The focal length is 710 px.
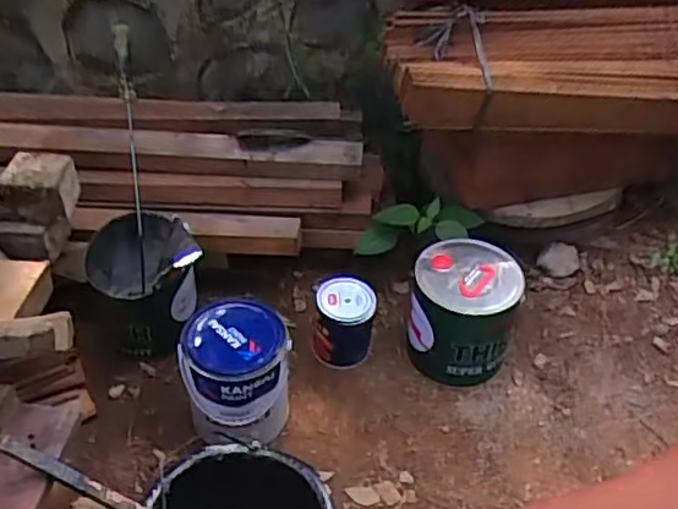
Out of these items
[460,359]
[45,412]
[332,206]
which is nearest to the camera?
[45,412]

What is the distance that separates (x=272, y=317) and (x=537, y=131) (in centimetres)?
60.7

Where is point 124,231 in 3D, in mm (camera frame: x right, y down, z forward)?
(-406, -43, 1333)

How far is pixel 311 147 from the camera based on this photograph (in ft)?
4.462

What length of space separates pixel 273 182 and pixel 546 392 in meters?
0.639

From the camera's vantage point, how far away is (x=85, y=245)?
1.317 m

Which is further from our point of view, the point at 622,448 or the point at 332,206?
the point at 332,206

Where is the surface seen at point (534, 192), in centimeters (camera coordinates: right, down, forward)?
(39.8, -12.6, 143.7)

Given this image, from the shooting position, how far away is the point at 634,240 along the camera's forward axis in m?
1.558

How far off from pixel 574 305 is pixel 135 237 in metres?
0.888

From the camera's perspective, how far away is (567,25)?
4.389 ft

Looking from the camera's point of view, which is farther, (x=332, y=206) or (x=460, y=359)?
(x=332, y=206)

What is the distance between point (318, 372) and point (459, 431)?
27.4cm

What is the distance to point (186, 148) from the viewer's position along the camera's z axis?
4.527 ft

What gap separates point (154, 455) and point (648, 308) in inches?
39.81

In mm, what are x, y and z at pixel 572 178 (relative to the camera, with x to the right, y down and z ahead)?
(474, -155, 1433)

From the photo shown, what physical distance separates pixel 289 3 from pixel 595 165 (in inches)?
28.83

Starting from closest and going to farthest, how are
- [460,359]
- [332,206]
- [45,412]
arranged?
[45,412] < [460,359] < [332,206]

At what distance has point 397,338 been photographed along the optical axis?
1367mm

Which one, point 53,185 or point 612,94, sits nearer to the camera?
point 53,185

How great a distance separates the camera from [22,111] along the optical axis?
5.602 feet

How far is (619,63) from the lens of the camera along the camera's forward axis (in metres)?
1.310

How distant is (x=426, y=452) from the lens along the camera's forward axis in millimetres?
1177
